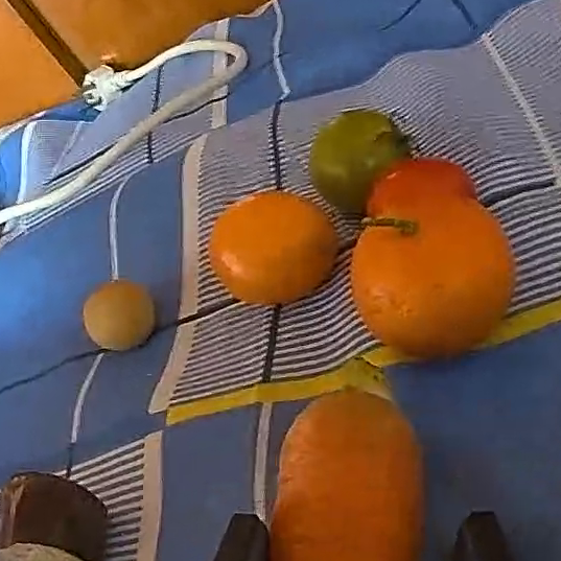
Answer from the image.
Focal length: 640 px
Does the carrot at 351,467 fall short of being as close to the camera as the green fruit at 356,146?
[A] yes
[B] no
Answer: B
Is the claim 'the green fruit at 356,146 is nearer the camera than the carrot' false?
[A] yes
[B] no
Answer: A
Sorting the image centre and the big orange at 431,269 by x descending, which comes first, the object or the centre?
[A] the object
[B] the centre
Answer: A
